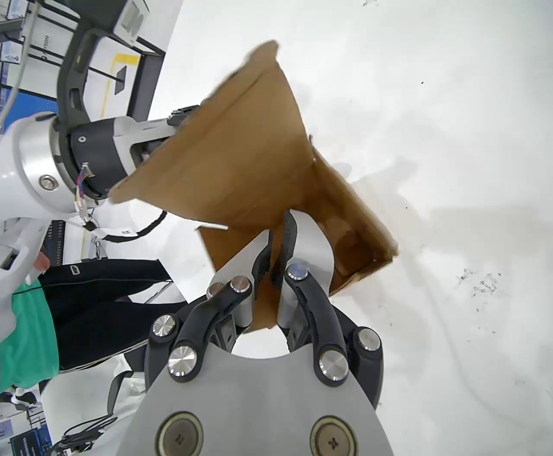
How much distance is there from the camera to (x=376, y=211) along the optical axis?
0.190 meters

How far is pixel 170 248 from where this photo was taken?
39.0 centimetres

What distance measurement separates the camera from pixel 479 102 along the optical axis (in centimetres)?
14.2

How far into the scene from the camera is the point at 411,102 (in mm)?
170

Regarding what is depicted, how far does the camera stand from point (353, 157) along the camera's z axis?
20.1cm

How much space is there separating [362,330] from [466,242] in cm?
14.6

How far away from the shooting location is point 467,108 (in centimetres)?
14.6

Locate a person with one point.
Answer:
(26, 337)

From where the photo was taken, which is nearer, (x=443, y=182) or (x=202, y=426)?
(x=202, y=426)

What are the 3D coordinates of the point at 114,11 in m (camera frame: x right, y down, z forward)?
(-0.090, -0.126, 0.110)

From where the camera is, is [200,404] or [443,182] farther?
[443,182]

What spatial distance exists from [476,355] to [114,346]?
963mm

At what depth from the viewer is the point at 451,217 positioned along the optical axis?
156 millimetres

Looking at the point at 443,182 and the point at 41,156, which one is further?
the point at 443,182

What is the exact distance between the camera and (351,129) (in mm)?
201

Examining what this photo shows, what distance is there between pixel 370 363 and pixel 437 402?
184mm

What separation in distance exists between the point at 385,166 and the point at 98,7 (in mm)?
230

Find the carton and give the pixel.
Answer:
[233,172]

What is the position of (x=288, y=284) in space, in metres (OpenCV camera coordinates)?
(0.008, 0.025, 0.085)
